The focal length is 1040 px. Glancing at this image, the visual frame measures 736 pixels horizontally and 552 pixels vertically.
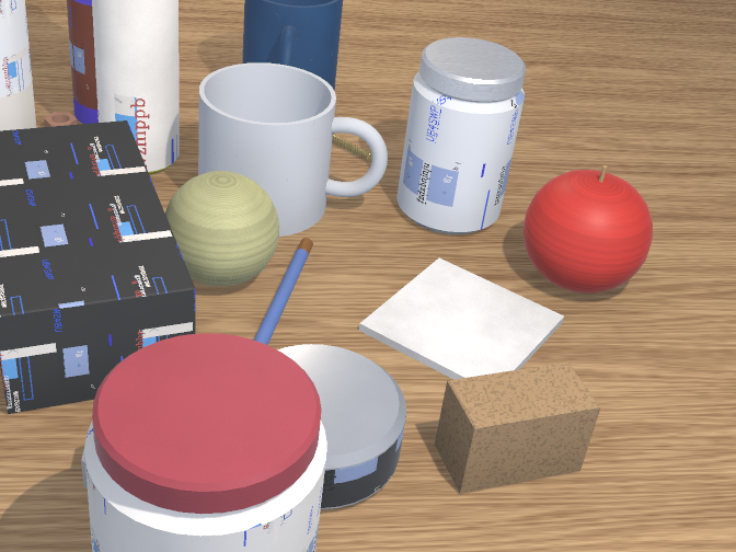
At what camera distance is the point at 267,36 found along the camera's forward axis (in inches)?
28.90

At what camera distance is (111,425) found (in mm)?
365

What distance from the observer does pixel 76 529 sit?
1.515 feet

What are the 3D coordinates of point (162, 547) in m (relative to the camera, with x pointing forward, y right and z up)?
(0.361, -0.071, -0.094)

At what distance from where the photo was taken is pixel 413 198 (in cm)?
67.7

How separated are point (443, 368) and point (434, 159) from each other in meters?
0.148

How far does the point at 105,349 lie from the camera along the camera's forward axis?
511 mm

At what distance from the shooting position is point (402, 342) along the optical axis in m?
0.582

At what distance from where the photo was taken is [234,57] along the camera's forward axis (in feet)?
2.848

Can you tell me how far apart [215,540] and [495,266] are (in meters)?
0.345

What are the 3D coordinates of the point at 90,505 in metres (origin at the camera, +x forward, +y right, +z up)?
(0.385, -0.102, -0.085)

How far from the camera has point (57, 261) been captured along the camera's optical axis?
51.5cm

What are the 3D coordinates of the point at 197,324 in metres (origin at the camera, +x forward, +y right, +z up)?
(0.584, -0.095, -0.027)

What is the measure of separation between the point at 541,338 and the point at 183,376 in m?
0.268

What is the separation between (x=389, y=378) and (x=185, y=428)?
0.162 metres

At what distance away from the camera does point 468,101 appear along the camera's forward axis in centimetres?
62.8

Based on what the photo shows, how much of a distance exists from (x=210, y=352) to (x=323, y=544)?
0.121 m

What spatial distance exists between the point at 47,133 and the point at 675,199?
1.423 feet
